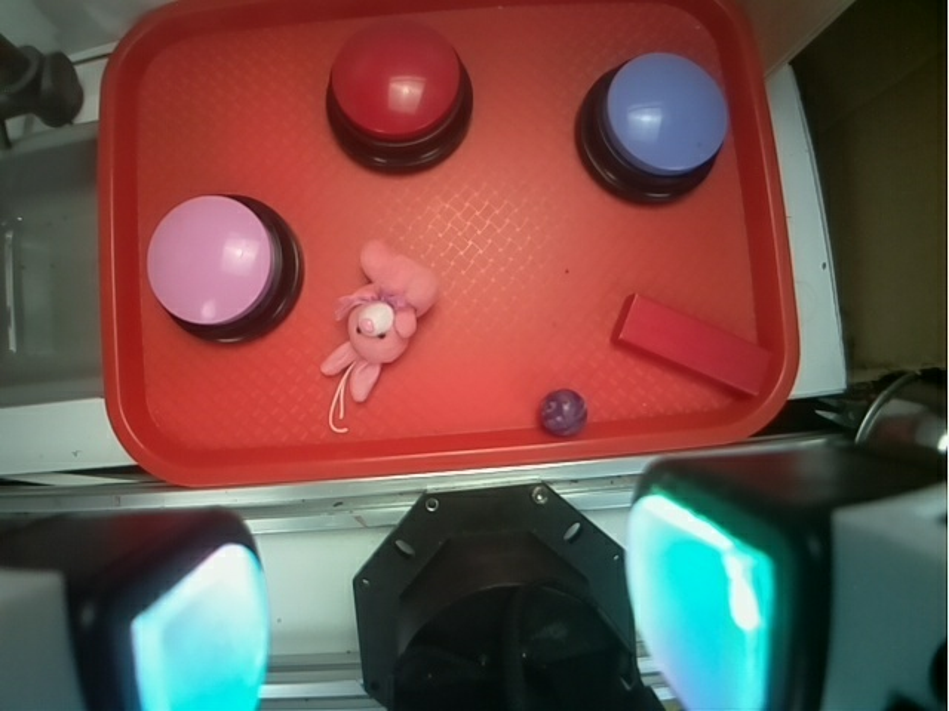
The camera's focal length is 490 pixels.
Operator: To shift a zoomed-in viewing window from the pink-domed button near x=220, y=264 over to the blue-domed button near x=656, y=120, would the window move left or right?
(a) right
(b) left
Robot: (a)
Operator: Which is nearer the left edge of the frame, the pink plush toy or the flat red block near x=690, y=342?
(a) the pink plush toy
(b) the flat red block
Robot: (a)
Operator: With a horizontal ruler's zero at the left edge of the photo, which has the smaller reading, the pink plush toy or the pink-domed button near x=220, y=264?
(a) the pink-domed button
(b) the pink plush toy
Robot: (a)
